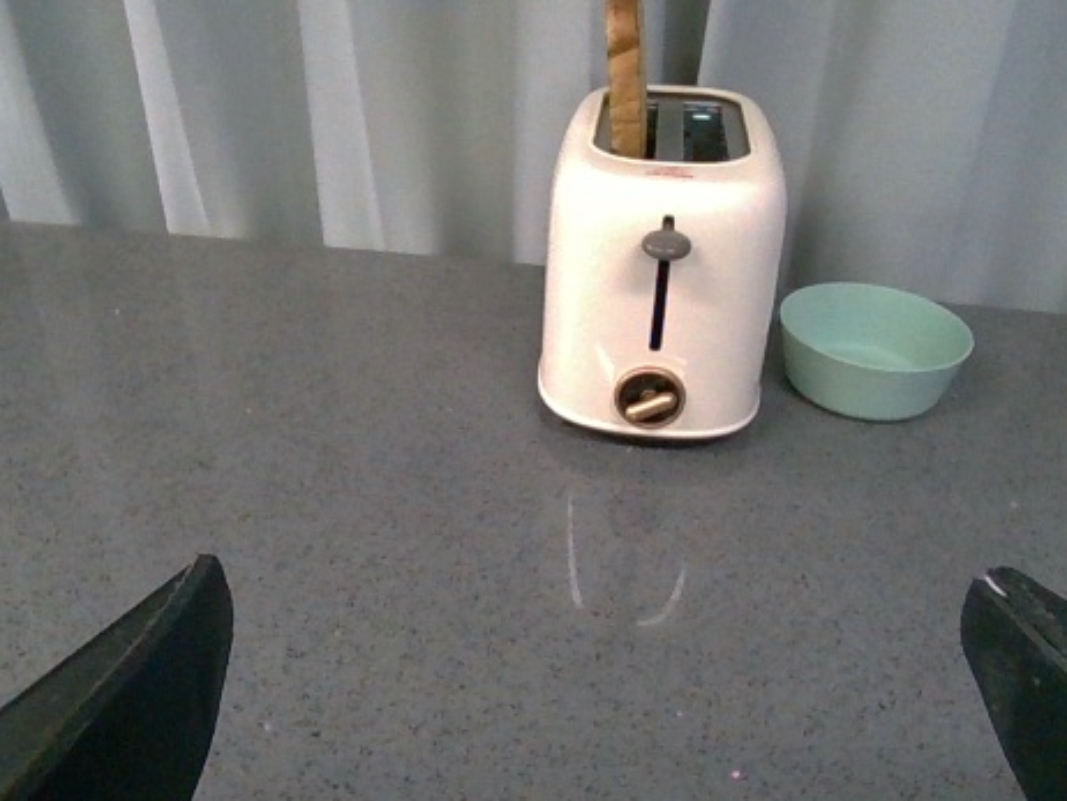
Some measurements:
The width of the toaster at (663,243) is 4.9in.
